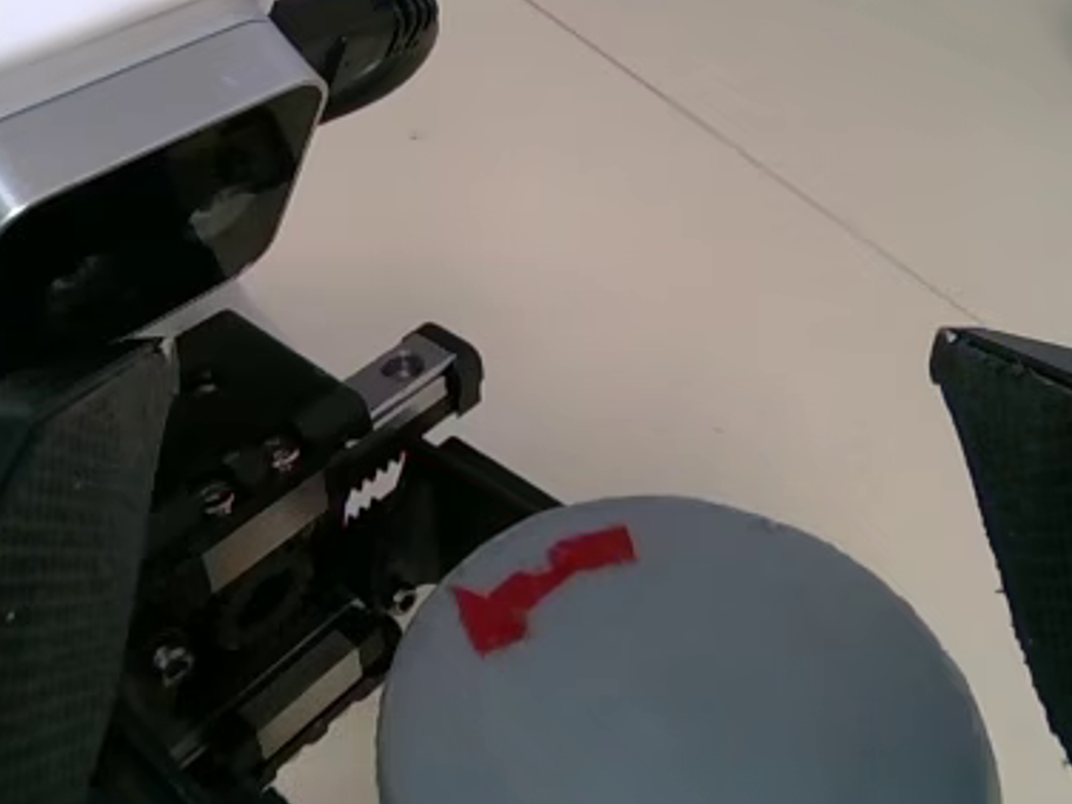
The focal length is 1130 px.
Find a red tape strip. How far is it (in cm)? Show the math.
Position in the image: (494, 614)
Opposite edges: (463, 626), (634, 547)
Apparent span = sqrt((634 - 463)^2 + (626 - 547)^2) = 188 px
True span: about 1.5 cm
Depth = focal length * true span / apparent span = 1130 * 1.5 / 188 = 9.0 cm
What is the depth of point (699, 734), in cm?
8.0
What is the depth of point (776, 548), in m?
0.088
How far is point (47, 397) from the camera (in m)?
0.078
